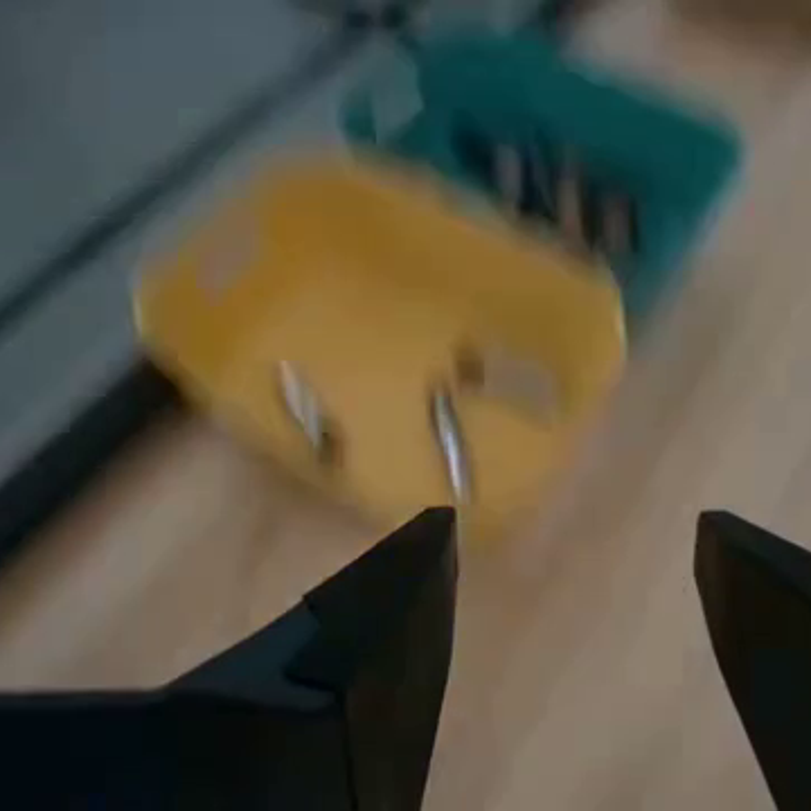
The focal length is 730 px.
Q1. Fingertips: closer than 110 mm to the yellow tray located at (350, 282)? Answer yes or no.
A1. no

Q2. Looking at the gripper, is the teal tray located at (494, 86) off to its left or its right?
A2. left

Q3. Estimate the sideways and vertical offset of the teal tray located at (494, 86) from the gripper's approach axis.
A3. 17 mm to the left, 82 mm up

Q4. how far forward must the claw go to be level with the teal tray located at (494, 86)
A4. 271 mm

